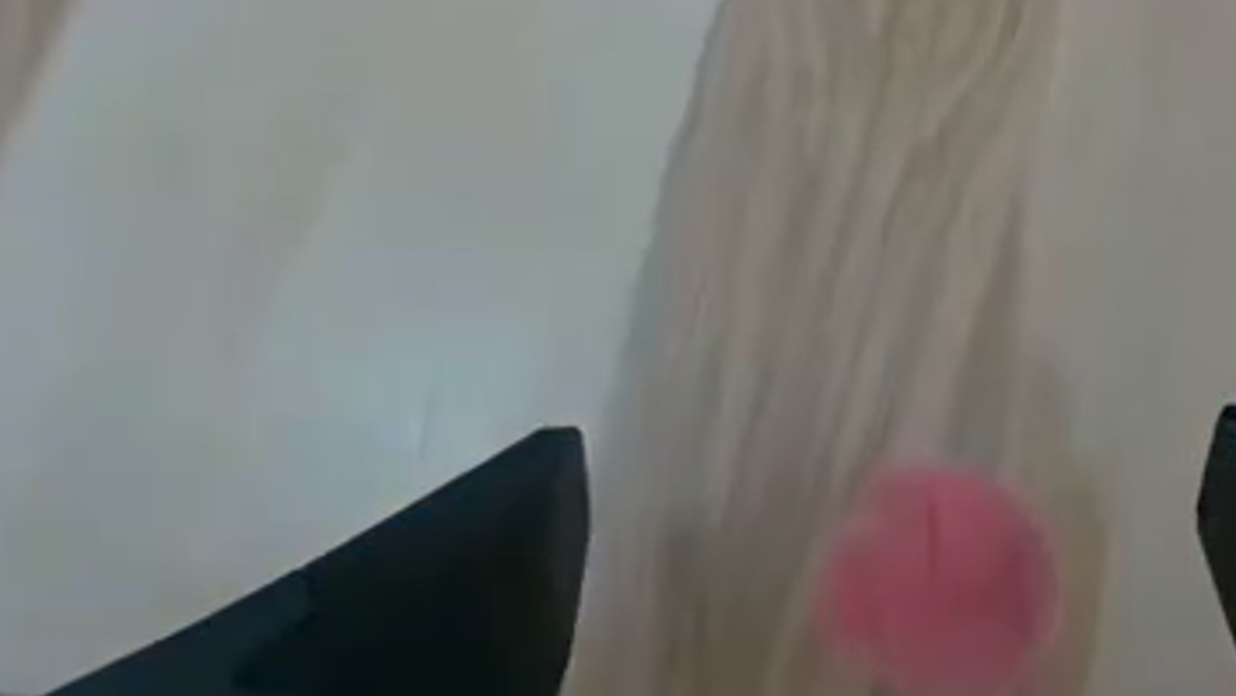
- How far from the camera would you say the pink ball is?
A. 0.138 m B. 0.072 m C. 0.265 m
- A. 0.138 m
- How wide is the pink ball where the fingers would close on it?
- 0.028 m
